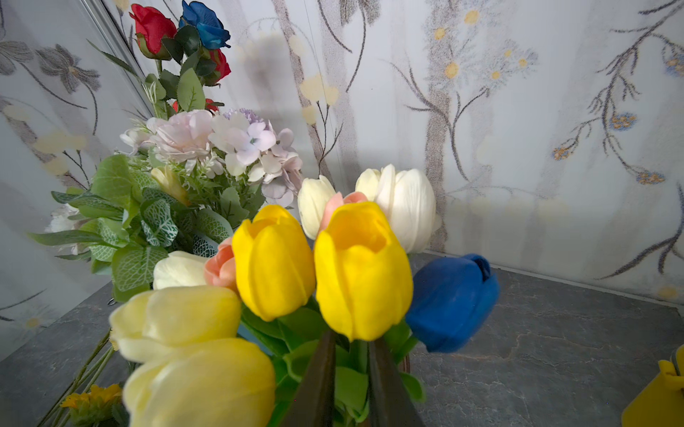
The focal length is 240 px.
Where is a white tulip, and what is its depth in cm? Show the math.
Pixel: (404, 198)
Endpoints: (386, 166), (430, 237)
Apparent size = √((430 - 386)² + (237 - 166)²) = 84 px
Real size ≈ 4.3 cm
Distance from the camera = focal length · real size / apparent size = 240 · 4.3 / 84 = 12.3 cm
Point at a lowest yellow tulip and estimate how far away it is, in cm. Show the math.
Pixel: (274, 257)
Endpoints: (253, 219), (291, 312)
Apparent size = √((291 - 253)² + (312 - 219)²) = 100 px
Real size ≈ 4.0 cm
Distance from the camera = focal length · real size / apparent size = 240 · 4.0 / 100 = 9.6 cm
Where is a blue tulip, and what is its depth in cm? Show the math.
Pixel: (454, 283)
Endpoints: (413, 331), (489, 266)
Apparent size = √((489 - 413)² + (331 - 266)²) = 100 px
Real size ≈ 4.1 cm
Distance from the camera = focal length · real size / apparent size = 240 · 4.1 / 100 = 9.8 cm
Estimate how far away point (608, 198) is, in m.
0.35
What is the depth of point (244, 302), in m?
0.10
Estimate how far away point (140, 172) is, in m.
0.22
